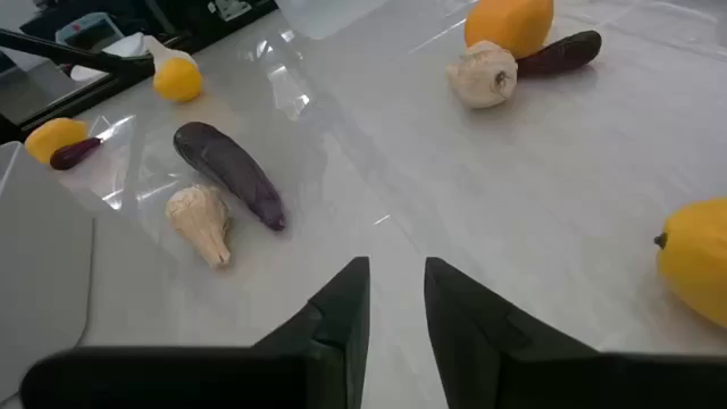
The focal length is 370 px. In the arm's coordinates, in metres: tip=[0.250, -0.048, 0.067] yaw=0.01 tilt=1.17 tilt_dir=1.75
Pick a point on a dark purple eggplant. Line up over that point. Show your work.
Dark purple eggplant: at (206, 147)
Where the gripper would land: (452, 362)
Offset right in the image ≈ -0.158 m
Offset up in the image ≈ 0.175 m
Image right, in the arm's axes = (cos(yaw), sin(yaw)) = (cos(0.01), sin(0.01)) = (1.000, 0.010)
Image up, in the arm's axes = (-sin(yaw), cos(yaw)) = (-0.010, 1.000)
Move = offset right * image right + offset up * image up = -0.158 * (1.000, 0.010) + 0.175 * (-0.010, 1.000) = (-0.160, 0.173) m
Goal = tip + move = (0.250, -0.048) + (-0.160, 0.173) = (0.090, 0.125) m
Length of the move = sqrt((-0.160)^2 + 0.173^2) = 0.236 m
Lined up to begin with (within 0.02 m)? 0.236 >= 0.02, so no
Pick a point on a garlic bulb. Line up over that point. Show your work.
Garlic bulb: at (483, 75)
Where the gripper would land: (452, 362)
Offset right in the image ≈ 0.054 m
Offset up in the image ≈ 0.161 m
Image right, in the arm's axes = (cos(yaw), sin(yaw)) = (cos(0.01), sin(0.01)) = (1.000, 0.010)
Image up, in the arm's axes = (-sin(yaw), cos(yaw)) = (-0.010, 1.000)
Move = offset right * image right + offset up * image up = 0.054 * (1.000, 0.010) + 0.161 * (-0.010, 1.000) = (0.052, 0.162) m
Goal = tip + move = (0.250, -0.048) + (0.052, 0.162) = (0.302, 0.114) m
Length of the move = sqrt(0.052^2 + 0.162^2) = 0.170 m
Lined up to begin with (within 0.02 m)? 0.170 >= 0.02, so no
